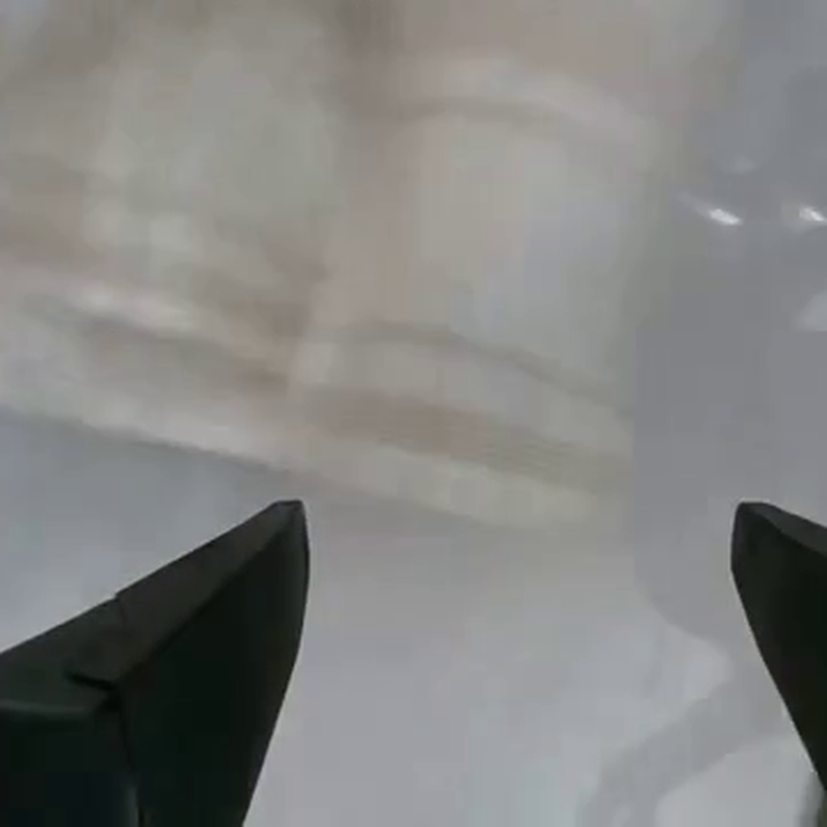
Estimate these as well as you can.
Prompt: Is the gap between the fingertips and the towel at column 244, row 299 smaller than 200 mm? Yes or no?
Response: Yes

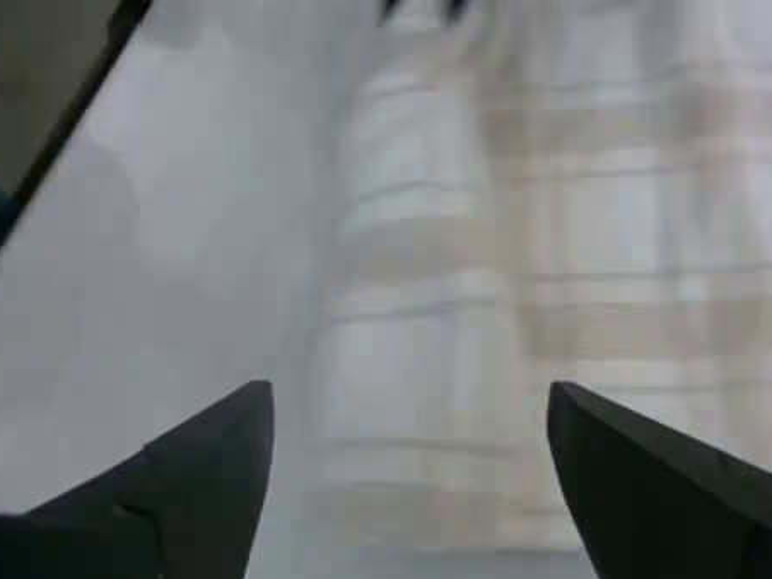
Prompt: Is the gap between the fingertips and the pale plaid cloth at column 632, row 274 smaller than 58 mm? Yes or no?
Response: No

